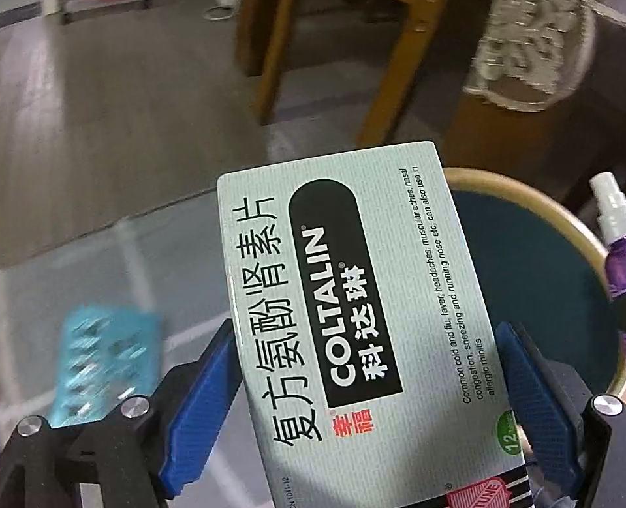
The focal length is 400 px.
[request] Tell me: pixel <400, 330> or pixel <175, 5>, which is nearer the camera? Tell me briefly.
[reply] Looks like pixel <400, 330>.
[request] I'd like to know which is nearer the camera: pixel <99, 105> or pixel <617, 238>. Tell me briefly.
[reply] That would be pixel <617, 238>.
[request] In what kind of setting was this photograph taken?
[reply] Indoors, in a furnished room
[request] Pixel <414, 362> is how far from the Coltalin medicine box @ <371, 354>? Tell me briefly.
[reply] About 1.2 centimetres.
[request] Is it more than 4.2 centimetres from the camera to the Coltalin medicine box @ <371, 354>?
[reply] yes
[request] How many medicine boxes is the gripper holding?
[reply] The gripper is holding one medicine box.
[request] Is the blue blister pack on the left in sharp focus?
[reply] No, it is blurred
